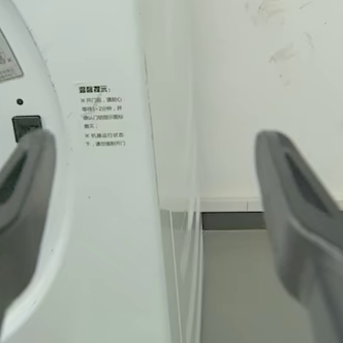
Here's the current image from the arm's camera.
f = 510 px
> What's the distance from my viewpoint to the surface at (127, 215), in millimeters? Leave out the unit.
401
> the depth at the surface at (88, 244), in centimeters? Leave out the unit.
41.6
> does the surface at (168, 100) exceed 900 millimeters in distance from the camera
No
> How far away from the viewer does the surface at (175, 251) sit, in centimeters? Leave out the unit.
48.8
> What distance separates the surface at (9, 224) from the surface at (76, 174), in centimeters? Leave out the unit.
30.5
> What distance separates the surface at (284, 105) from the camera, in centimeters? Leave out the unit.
99.4
